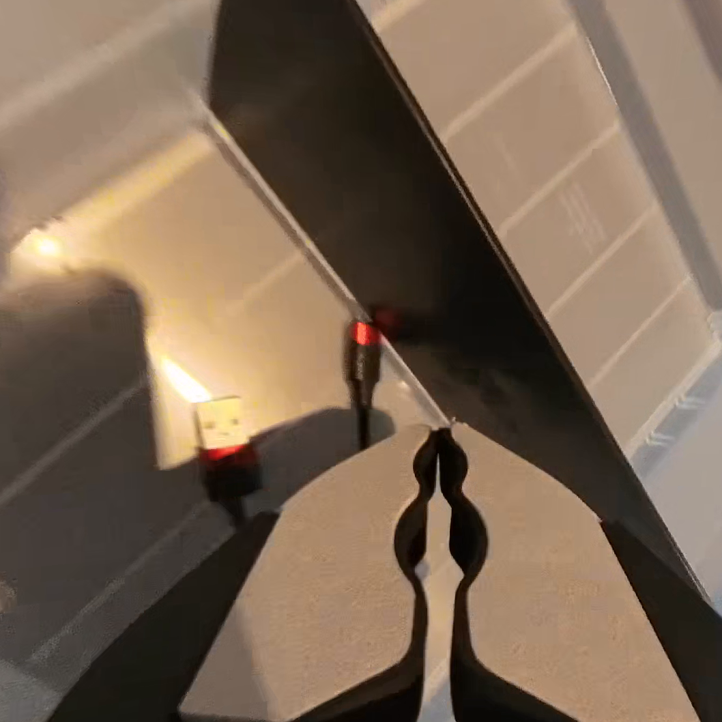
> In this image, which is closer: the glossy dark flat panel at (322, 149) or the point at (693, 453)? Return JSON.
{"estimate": "glossy dark flat panel at (322, 149)"}
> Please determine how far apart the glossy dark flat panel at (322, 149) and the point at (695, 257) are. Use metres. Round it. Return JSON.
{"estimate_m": 0.18}
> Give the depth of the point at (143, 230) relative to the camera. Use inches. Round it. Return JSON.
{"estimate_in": 6}
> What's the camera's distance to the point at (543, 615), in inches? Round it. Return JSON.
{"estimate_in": 3}
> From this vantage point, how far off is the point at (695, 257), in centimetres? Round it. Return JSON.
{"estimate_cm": 23}
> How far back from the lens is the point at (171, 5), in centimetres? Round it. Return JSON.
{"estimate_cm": 12}
